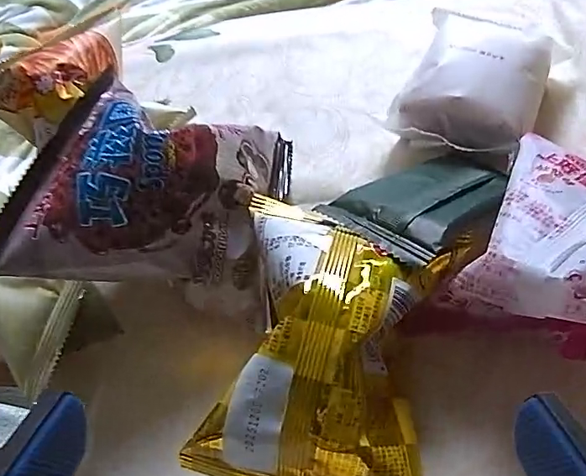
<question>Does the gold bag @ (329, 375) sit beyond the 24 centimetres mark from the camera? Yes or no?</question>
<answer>No.</answer>
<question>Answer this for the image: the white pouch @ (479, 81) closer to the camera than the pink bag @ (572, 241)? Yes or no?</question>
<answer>No.</answer>
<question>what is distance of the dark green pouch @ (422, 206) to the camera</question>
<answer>0.191 metres.</answer>
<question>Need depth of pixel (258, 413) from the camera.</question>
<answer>0.158 metres.</answer>
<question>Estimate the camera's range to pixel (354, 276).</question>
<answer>0.167 metres.</answer>
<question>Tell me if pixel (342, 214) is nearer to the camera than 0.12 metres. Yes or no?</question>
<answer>No.</answer>
